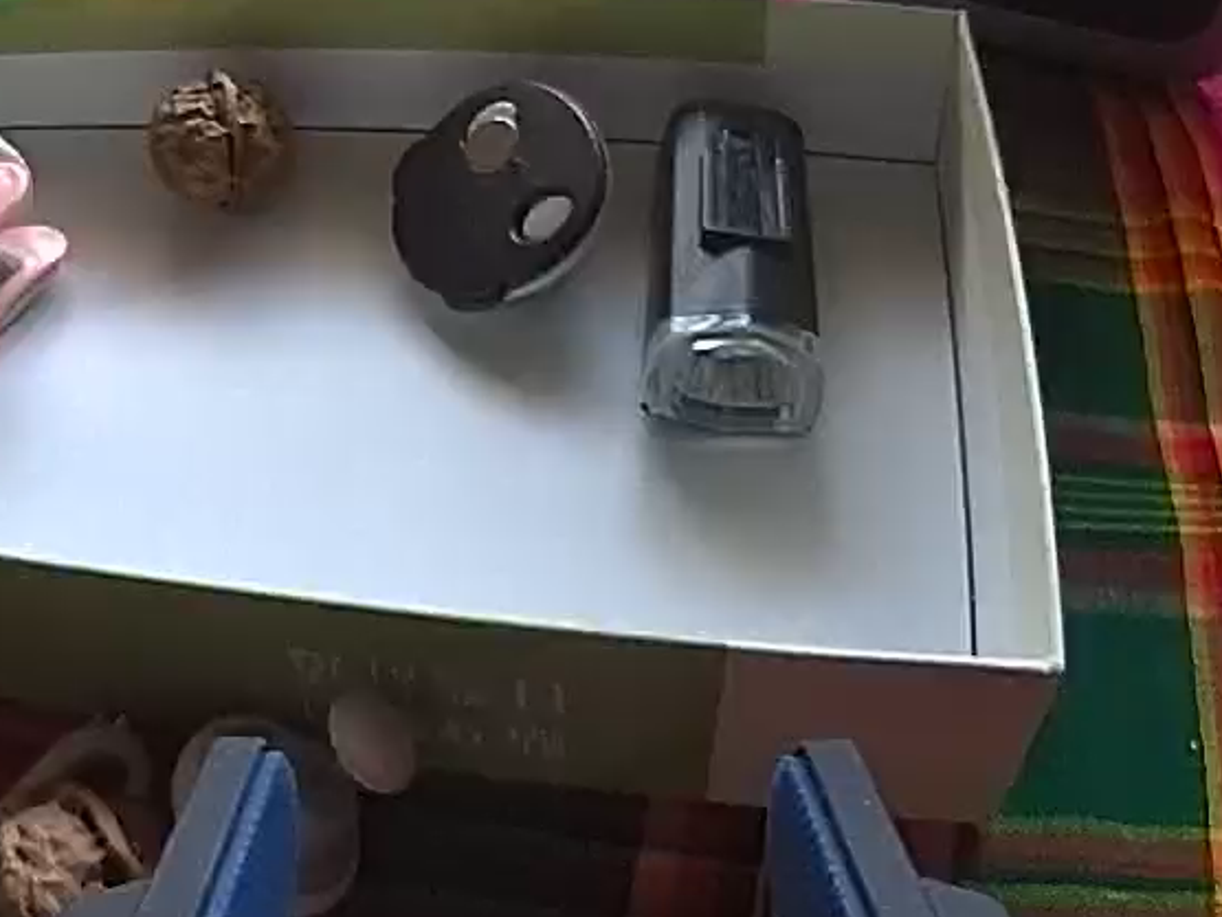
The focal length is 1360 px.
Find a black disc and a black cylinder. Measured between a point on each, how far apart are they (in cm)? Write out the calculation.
Black disc: at (502, 196), depth: about 22.8 cm
Black cylinder: at (732, 262), depth: about 20.7 cm
Offset in the image plane: about 3.9 cm
Depth offset = 22.8 - 20.7 = 2.1 cm
Total distance = sqrt(offset in the image plane^2 + depth offset^2) = sqrt(3.9^2 + 2.1^2) = 4.4 cm
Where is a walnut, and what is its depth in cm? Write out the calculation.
Position in the image: (220, 139)
Opposite edges: (155, 175), (281, 112)
Size in the image = sqrt((281 - 155)^2 + (175 - 112)^2) = 141 px
Physical size: about 2.6 cm
Depth = focal length * physical size / size in the image = 1360 * 2.6 / 141 = 25.1 cm
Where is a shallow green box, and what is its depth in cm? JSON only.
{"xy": [880, 698], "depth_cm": 14.3}
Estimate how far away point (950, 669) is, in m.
0.14
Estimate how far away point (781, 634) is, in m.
0.18
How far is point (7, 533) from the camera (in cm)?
20.4
